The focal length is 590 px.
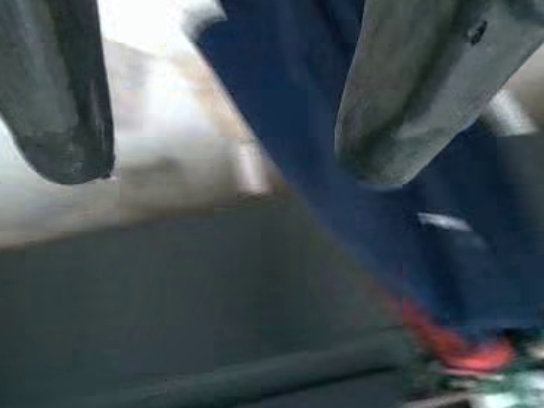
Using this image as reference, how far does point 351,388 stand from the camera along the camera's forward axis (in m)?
0.967

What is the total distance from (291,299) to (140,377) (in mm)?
258

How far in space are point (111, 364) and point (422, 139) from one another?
0.862 metres

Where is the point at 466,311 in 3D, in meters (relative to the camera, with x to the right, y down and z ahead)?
(0.118, 0.066, 0.370)

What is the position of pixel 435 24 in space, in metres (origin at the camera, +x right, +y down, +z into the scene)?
(0.019, -0.021, 0.070)

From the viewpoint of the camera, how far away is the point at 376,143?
0.089 metres

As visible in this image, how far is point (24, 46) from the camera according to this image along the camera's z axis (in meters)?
0.062

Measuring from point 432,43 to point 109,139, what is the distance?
50 mm

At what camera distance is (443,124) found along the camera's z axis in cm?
7.9

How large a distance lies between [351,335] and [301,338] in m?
0.074

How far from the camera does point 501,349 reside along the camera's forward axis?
372mm

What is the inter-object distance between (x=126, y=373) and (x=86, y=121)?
2.773 ft

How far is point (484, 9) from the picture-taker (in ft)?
0.218

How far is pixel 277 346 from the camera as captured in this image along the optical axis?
2.885 ft

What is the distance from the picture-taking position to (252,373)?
87.6 centimetres

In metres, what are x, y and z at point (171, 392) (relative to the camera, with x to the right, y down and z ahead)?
(-0.152, 0.285, 0.871)

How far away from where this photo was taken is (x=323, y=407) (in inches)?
37.44

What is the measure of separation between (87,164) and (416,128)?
48 millimetres
